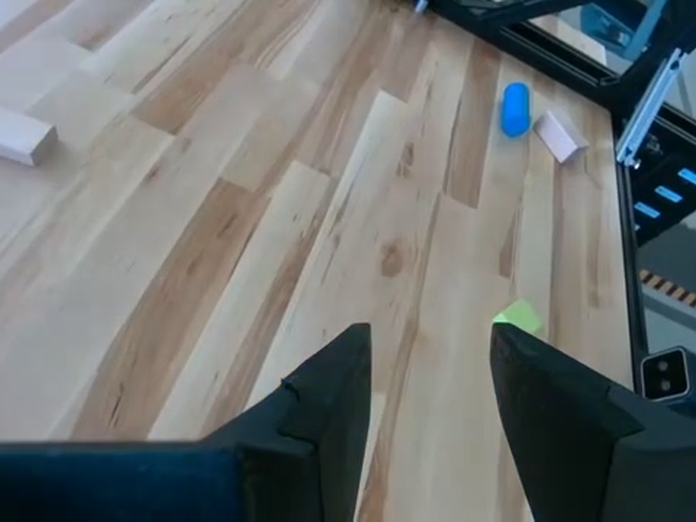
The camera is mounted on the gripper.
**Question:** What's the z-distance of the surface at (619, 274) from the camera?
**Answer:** 18.6 in

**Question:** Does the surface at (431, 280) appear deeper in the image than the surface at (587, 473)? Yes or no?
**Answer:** yes

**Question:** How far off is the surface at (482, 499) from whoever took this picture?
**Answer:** 12.2 in

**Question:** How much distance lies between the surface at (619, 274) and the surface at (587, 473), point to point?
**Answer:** 19.0 in

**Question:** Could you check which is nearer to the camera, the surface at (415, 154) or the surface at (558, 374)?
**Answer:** the surface at (558, 374)

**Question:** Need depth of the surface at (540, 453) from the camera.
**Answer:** 3.1 in

